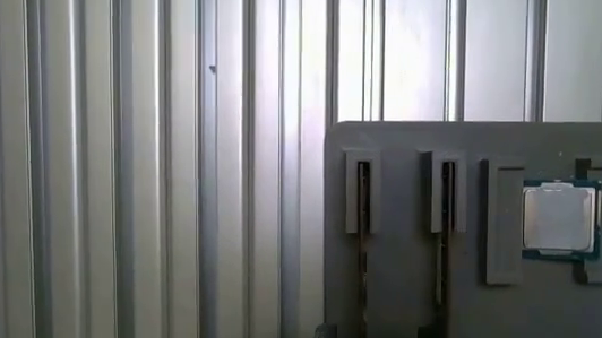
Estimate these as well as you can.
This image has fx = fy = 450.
(1) gripper aperture needed for the silver processor chip? (in mm) Roughly is fine.
Solution: 31 millimeters
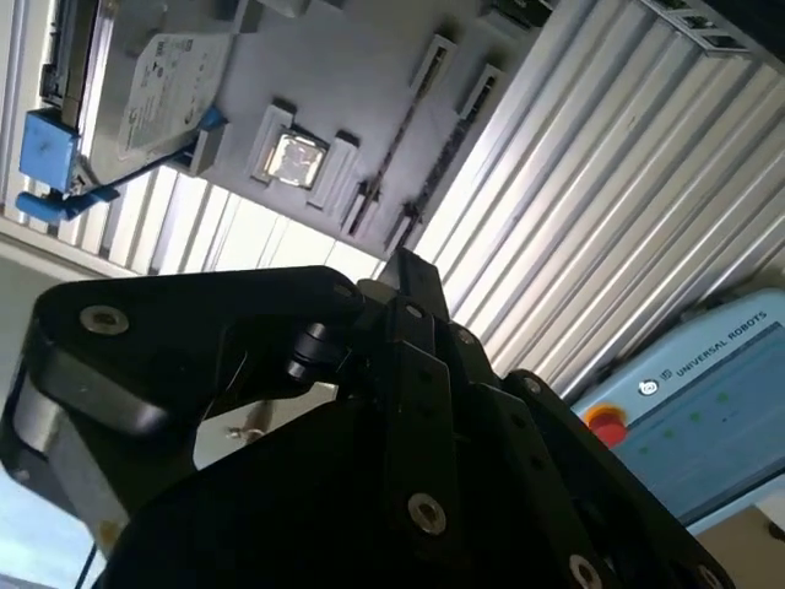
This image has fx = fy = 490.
(2) gripper aperture needed for the processor chip? (in mm) Roughly is fine.
Solution: 33 millimeters
